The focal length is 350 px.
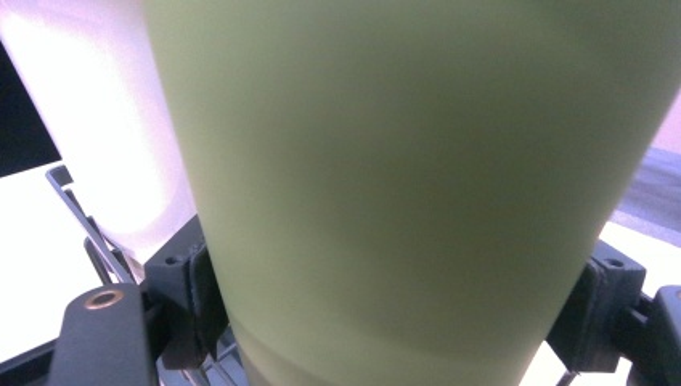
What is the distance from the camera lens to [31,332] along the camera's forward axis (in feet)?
0.680

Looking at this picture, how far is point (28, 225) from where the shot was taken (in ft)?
0.935

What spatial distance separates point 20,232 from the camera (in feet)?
0.915

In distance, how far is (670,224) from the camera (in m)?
1.456

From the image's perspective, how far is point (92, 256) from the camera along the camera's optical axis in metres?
0.187

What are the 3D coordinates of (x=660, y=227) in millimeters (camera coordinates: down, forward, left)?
(145, 1440, -1333)

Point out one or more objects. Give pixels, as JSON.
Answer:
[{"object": "wire rack", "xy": [76, 203]}, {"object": "green bottle", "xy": [410, 179]}]

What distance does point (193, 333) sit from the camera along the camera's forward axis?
0.070 meters

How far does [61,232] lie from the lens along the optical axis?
28.0 cm

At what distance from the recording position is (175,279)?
6.6 cm

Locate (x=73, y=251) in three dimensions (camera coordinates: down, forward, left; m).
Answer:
(0.045, 0.262, 0.202)

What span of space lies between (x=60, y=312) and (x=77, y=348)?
0.730 ft

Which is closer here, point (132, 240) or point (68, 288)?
point (132, 240)

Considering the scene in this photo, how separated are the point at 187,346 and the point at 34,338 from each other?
0.679 feet

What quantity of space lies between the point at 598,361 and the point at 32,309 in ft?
0.955

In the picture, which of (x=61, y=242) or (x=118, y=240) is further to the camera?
(x=61, y=242)

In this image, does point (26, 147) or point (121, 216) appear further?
point (26, 147)

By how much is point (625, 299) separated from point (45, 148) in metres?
0.502
